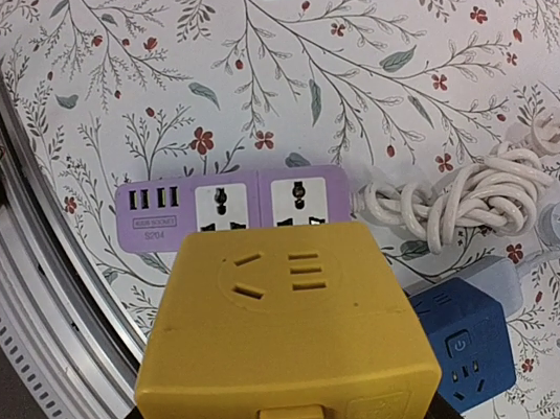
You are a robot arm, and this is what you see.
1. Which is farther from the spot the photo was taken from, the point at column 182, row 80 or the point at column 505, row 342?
point at column 182, row 80
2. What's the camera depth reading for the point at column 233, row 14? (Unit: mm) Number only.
253
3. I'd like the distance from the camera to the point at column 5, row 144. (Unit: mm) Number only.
277
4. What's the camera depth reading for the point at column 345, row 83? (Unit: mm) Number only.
246
